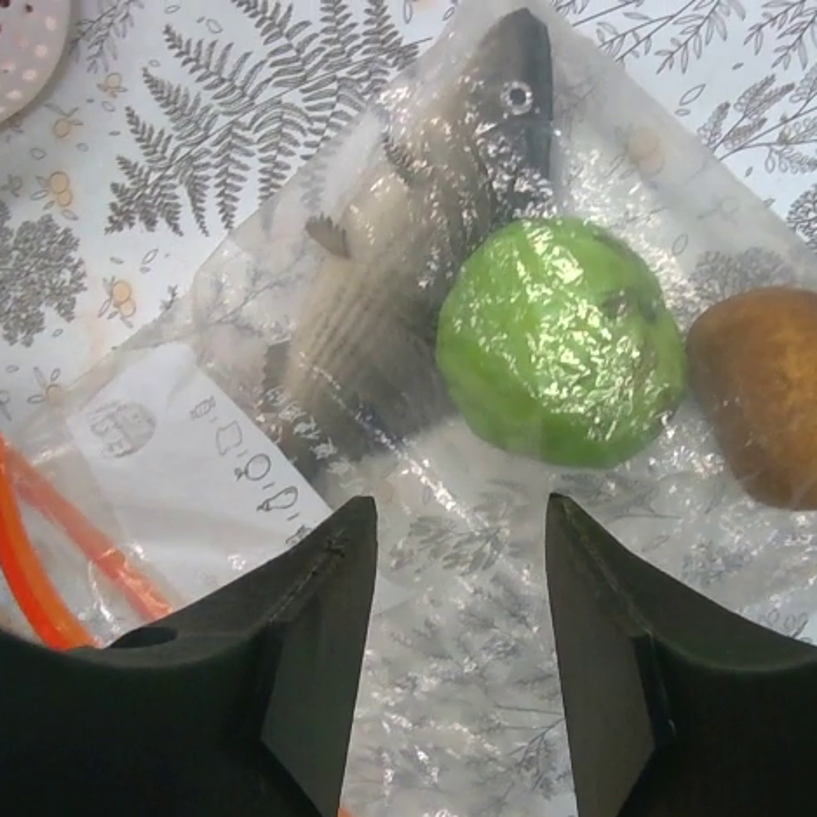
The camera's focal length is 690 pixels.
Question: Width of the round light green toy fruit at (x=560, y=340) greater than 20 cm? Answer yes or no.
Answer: no

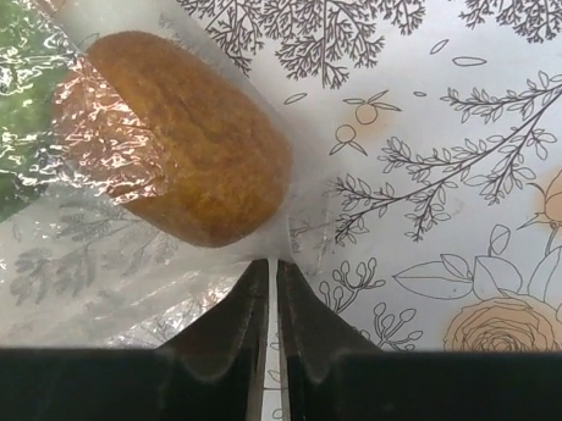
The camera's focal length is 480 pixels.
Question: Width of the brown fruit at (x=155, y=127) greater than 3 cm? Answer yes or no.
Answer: yes

